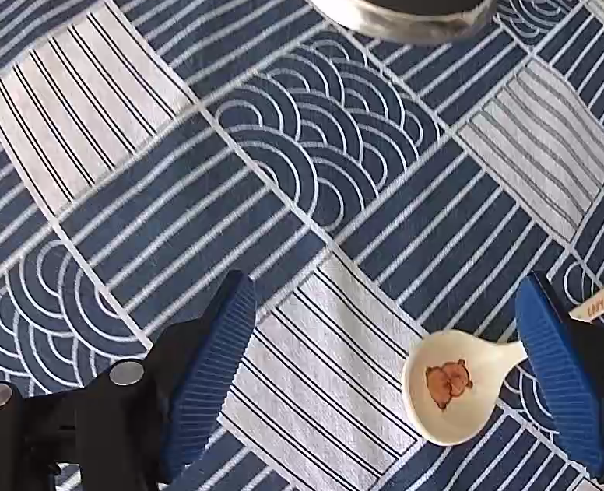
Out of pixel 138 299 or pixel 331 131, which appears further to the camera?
pixel 331 131

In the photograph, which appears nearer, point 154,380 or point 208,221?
point 154,380

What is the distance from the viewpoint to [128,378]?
0.081m

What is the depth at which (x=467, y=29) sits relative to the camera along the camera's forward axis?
0.205 metres

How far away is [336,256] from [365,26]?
10.5 cm

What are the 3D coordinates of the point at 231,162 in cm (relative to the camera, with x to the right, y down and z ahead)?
(-2.7, -3.1, 18.0)

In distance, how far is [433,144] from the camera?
0.632 feet

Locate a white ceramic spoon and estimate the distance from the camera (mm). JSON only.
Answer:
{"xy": [451, 386], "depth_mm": 171}

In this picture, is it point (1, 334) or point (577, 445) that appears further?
point (1, 334)

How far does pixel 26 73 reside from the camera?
174mm

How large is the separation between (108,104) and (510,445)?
0.692ft

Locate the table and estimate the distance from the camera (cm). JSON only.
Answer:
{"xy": [89, 86], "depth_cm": 17.8}

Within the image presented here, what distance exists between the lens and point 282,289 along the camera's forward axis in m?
0.173

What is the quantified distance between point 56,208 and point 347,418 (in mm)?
131

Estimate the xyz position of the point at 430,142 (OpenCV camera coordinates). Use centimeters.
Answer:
(5.4, -4.3, 19.3)

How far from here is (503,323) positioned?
181 mm

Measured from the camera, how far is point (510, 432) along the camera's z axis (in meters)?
0.171

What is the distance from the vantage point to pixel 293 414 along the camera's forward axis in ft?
0.538

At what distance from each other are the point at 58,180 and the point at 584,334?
0.586 ft
